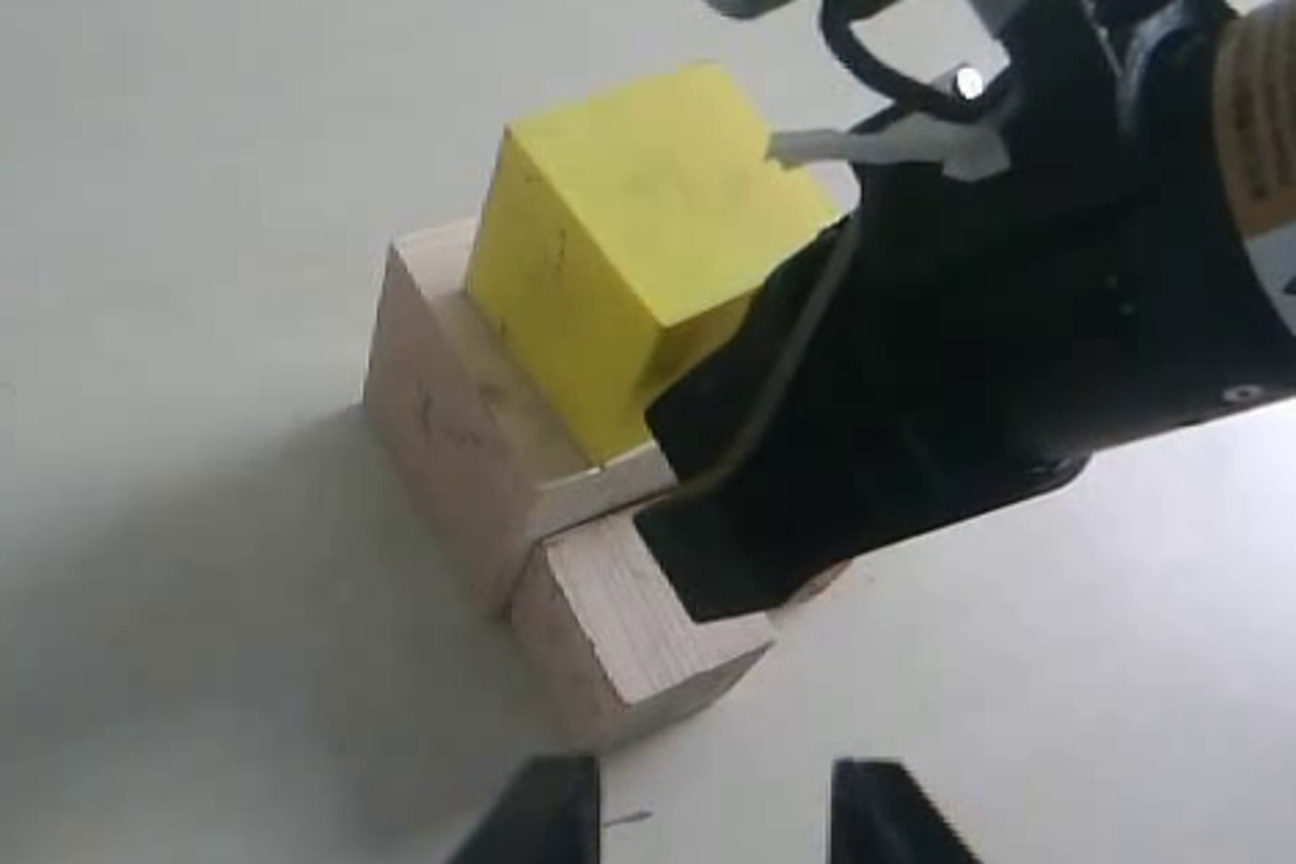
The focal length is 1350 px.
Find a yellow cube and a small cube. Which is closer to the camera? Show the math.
Yellow cube: at (639, 216), depth ≈ 29.7 cm
Small cube: at (625, 667), depth ≈ 34.9 cm
Depths: 29.7 < 34.9
Closer: yellow cube
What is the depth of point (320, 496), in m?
0.40
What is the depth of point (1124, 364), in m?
0.21
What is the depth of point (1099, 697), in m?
0.45
